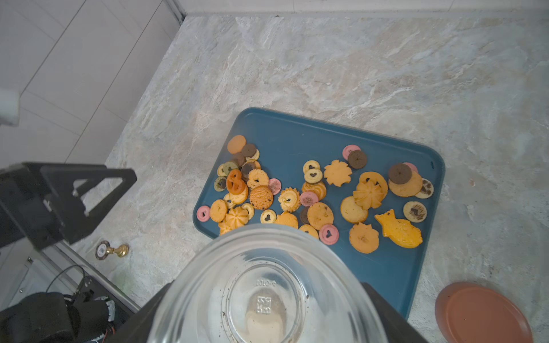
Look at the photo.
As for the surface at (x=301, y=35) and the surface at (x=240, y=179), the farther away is the surface at (x=301, y=35).
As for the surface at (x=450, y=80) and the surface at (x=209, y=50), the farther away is the surface at (x=209, y=50).
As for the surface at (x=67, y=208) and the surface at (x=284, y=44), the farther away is the surface at (x=284, y=44).
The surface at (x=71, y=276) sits 17.9 inches from the camera.
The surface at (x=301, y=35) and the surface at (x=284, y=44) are 1.7 inches apart.
